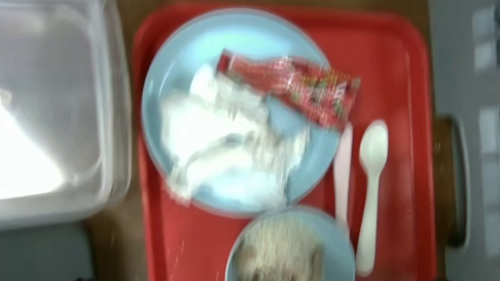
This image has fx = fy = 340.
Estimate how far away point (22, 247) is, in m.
0.277
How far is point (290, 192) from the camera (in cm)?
31.9
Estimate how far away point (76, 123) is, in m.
0.281
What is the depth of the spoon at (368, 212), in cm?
35.7
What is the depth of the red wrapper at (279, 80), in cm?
32.1
